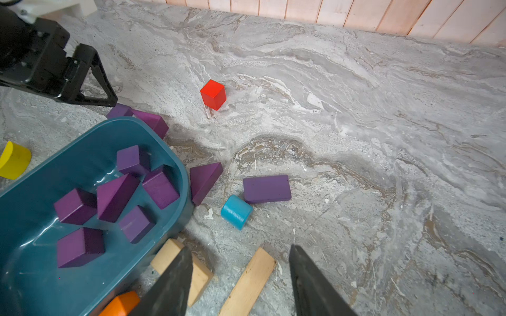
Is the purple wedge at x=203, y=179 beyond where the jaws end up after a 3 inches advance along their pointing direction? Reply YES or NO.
YES
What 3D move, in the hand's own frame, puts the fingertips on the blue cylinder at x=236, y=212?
You'd move 0.4 inches to the left, 2.4 inches down and 3.7 inches forward.
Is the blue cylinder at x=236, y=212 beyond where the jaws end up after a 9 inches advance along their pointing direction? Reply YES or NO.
NO
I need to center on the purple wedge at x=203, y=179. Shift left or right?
My answer: left.
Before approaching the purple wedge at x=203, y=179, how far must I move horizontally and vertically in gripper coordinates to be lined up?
The alignment correction needed for the purple wedge at x=203, y=179 in the tool frame is 2.0 inches to the left and 1.6 inches down.
